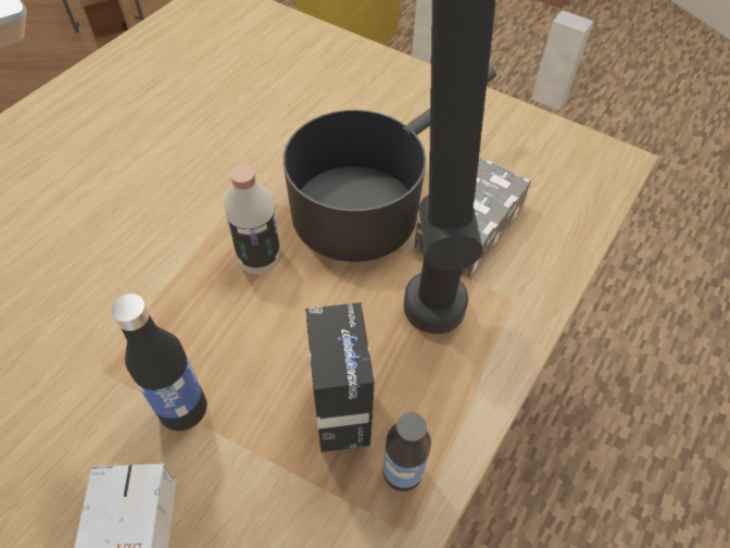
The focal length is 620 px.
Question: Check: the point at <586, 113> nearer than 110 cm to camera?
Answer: no

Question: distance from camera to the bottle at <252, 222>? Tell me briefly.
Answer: The bottle at <252, 222> sits 79.6 cm from the camera.

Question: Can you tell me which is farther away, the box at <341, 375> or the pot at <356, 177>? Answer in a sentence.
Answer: Of the box at <341, 375> and the pot at <356, 177>, the one with the larger depth is the pot.

